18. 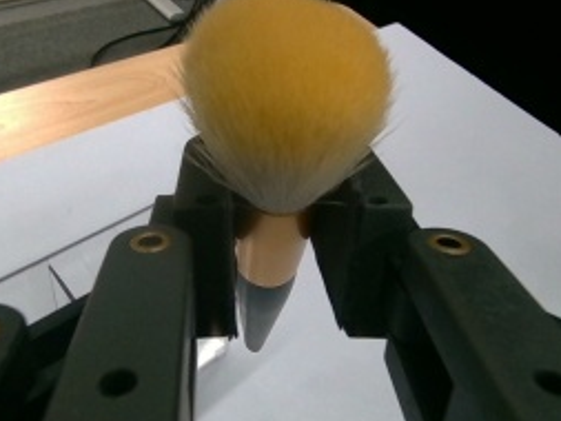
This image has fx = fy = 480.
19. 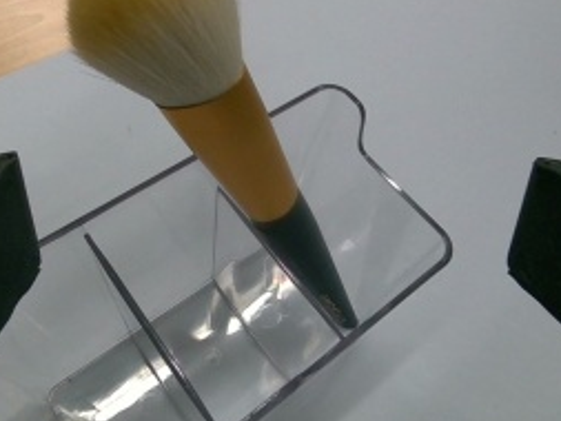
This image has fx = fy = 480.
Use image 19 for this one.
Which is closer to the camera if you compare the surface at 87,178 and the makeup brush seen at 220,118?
makeup brush seen at 220,118
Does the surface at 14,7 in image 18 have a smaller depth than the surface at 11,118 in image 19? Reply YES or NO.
NO.
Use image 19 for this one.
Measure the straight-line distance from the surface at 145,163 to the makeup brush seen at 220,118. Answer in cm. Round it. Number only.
15
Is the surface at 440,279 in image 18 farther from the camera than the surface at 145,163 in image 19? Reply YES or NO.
NO.
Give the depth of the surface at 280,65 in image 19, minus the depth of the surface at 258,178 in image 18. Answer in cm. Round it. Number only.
20
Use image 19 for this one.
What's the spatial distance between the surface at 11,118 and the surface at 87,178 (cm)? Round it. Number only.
6
